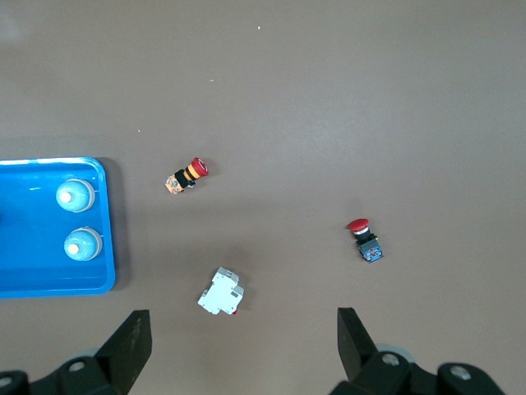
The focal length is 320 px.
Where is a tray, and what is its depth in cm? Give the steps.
Position in the image: (37, 267)
Edge pixels: (52, 158), (57, 295)
Span in pixels = √((57 - 52)² + (295 - 158)²) = 137 px
Real span ≈ 26.3 cm
Distance from the camera = focal length · real span / span in pixels = 320 · 26.3 / 137 = 61.4 cm
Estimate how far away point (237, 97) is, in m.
0.588
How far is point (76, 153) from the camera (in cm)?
60.7
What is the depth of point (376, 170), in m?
0.596
